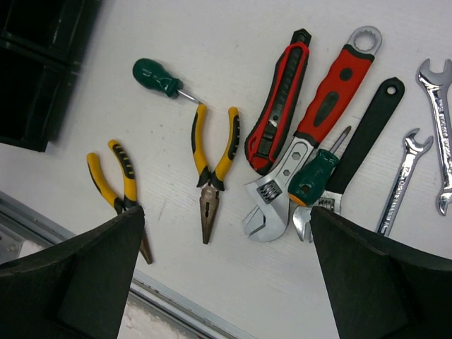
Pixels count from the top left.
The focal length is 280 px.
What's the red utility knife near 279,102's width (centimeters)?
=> roughly 3.1 centimeters
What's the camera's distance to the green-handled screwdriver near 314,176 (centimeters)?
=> roughly 27.1 centimeters
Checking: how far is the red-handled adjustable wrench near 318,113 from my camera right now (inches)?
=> roughly 11.2 inches
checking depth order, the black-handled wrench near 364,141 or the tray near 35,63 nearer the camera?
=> the black-handled wrench
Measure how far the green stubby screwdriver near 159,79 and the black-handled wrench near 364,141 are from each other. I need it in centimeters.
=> roughly 23.5 centimeters
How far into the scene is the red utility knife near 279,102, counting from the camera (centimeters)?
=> roughly 29.6 centimeters
